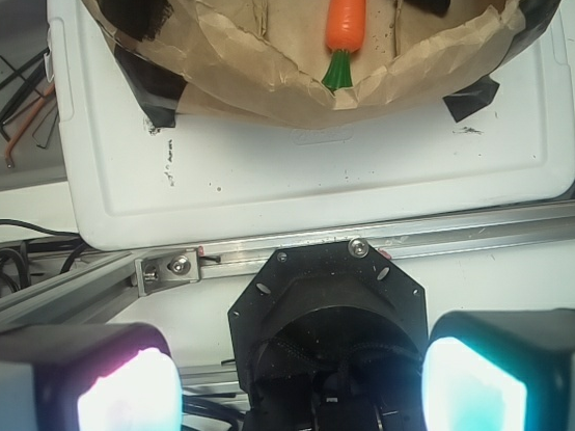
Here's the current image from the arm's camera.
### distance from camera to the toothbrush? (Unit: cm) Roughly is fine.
This photo doesn't show any toothbrush.

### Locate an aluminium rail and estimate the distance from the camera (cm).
438,235, 26 centimetres

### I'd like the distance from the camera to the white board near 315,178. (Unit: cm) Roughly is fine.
27 centimetres

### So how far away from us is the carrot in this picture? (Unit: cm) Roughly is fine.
25 centimetres

